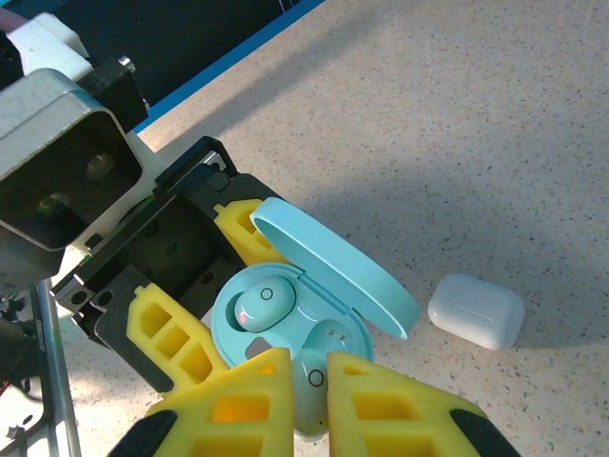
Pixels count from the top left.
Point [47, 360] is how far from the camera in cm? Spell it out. thirty-eight centimetres
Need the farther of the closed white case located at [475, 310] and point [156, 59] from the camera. point [156, 59]
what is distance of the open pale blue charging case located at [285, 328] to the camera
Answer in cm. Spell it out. twelve centimetres
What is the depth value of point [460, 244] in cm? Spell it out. thirty-one centimetres
